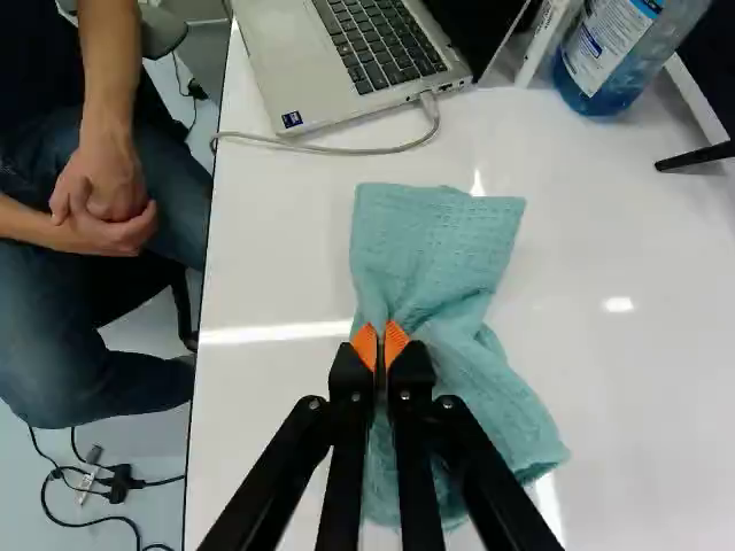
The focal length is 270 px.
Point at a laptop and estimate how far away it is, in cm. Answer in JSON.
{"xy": [333, 62], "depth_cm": 29.8}
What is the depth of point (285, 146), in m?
0.277
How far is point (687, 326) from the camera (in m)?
0.223
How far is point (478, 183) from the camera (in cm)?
26.6
